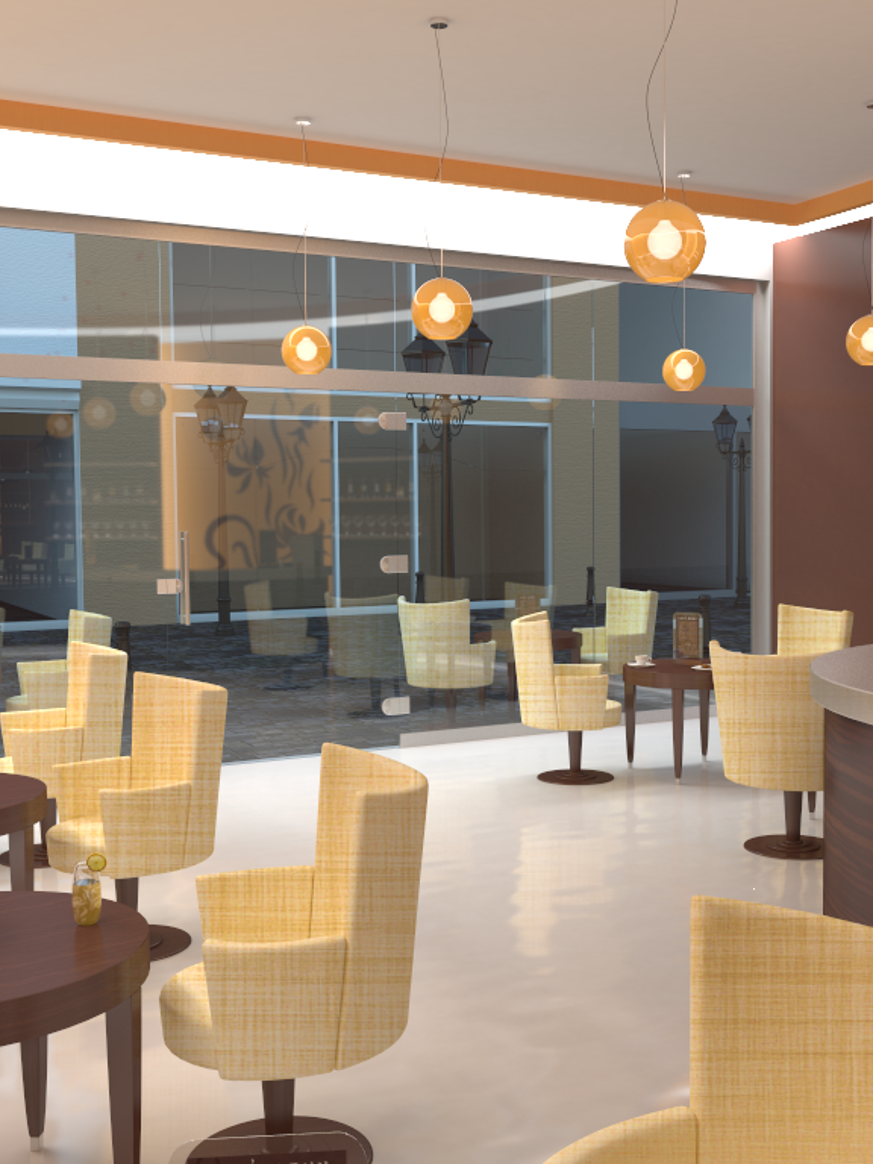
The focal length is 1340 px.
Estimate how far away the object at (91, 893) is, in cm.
323.7
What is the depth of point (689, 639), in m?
8.509
